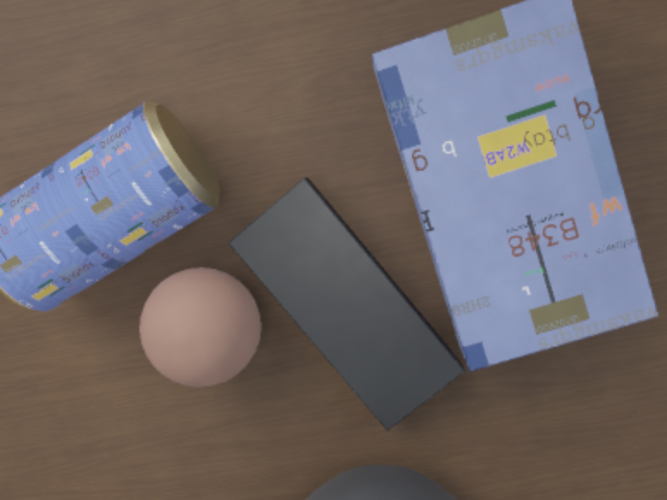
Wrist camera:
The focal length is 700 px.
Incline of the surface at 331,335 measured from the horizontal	0 degrees
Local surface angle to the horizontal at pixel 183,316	22 degrees
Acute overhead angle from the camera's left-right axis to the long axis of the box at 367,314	50 degrees
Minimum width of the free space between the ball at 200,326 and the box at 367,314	0.8 cm
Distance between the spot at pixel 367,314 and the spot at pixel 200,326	9.6 cm
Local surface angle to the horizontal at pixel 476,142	0 degrees
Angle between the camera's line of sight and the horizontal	83 degrees
